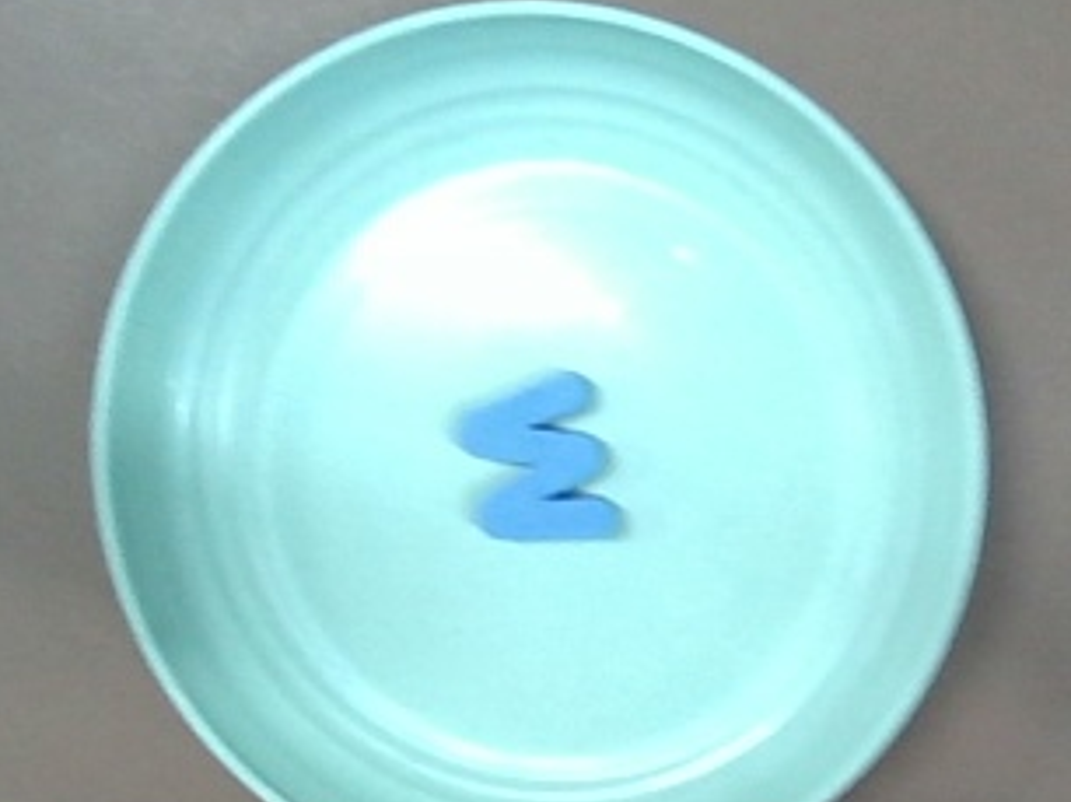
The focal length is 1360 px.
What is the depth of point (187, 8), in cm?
31.5
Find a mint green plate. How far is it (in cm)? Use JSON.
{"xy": [551, 236], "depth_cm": 31.2}
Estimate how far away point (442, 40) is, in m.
0.291
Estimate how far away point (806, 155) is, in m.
0.293
